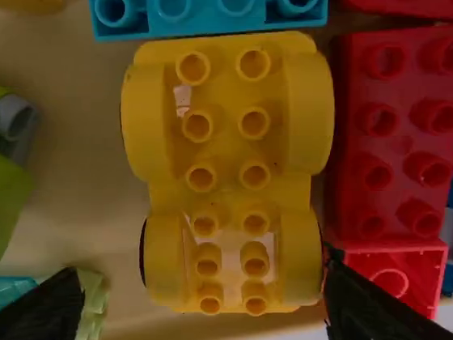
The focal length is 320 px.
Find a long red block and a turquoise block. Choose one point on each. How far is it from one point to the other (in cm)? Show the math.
Long red block: at (396, 131), depth ~ 8.9 cm
Turquoise block: at (206, 2), depth ~ 8.4 cm
Difference in the image plane ~ 6.4 cm
Depth difference = 8.9 - 8.4 = 0.5 cm
Straight-line distance = sqrt(difference in the image plane**2 + depth difference**2) = sqrt(6.4**2 + 0.5**2) = 6.4 cm
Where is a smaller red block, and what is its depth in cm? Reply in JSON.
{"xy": [396, 280], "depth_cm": 10.4}
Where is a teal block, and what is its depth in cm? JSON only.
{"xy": [1, 297], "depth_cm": 14.1}
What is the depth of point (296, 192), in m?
0.095
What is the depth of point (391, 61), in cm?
8.4
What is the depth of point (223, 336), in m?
0.135
